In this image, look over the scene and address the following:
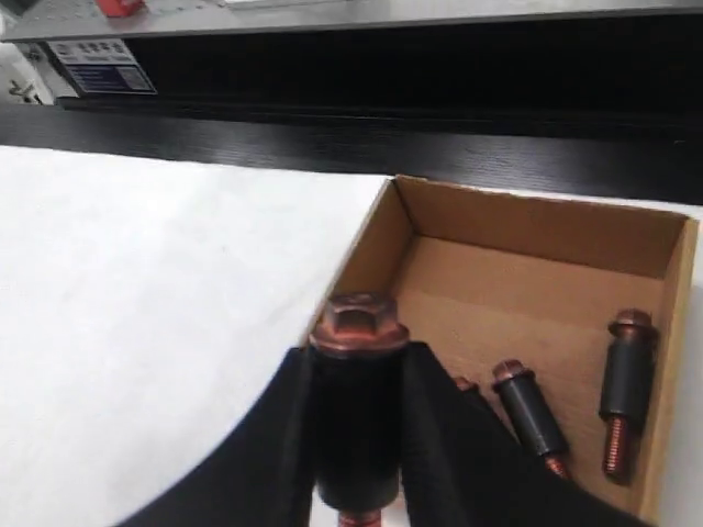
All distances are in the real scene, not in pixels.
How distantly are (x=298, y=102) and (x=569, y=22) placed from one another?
0.772 feet

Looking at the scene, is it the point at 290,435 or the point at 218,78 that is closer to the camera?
the point at 290,435

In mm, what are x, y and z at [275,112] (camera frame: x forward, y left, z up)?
(489, 74, 115)

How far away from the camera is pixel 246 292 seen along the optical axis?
1.124ft

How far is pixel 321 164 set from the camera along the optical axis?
408 millimetres

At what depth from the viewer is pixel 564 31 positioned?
1.185ft

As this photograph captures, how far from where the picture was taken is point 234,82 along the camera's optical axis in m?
0.51

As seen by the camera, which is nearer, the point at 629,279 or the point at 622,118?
the point at 629,279

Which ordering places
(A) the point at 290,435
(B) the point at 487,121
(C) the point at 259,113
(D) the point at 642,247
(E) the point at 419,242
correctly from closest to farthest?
1. (A) the point at 290,435
2. (D) the point at 642,247
3. (E) the point at 419,242
4. (B) the point at 487,121
5. (C) the point at 259,113

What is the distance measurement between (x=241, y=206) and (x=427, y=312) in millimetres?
167

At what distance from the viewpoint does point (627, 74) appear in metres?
0.37

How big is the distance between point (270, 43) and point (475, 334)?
305mm

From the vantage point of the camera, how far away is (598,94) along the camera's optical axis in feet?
1.25

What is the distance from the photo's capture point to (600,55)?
364 mm

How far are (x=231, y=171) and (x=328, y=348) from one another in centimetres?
34.1

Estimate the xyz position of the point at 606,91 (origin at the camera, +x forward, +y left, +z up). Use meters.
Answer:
(0.376, -0.173, 0.103)

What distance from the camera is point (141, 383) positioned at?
318mm

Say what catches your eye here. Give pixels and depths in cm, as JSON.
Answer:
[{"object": "cardboard box", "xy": [368, 247], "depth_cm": 30.1}]
